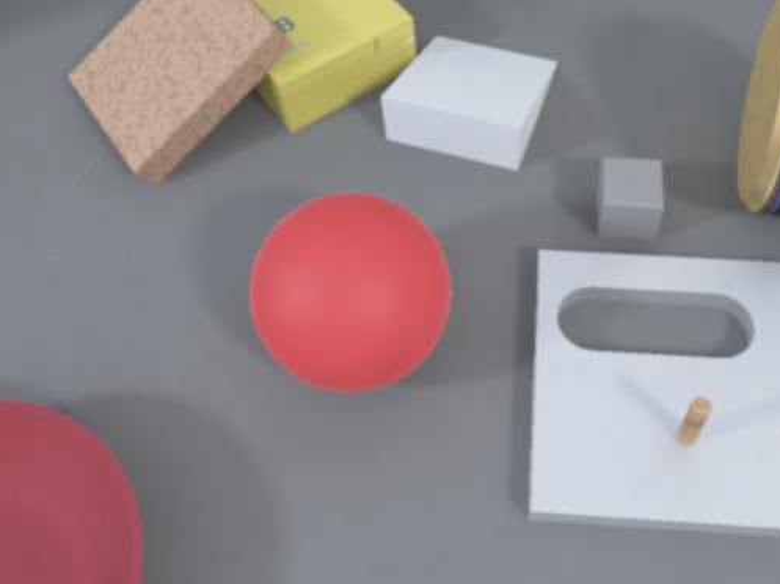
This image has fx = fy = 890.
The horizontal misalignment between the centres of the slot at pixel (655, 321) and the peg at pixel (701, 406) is 1.7 inches.
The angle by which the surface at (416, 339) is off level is 78 deg.
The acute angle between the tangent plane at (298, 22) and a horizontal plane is 0 deg.
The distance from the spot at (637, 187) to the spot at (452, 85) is 3.6 inches.
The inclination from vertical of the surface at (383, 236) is 67 deg.
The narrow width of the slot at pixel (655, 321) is 1.0 inches.
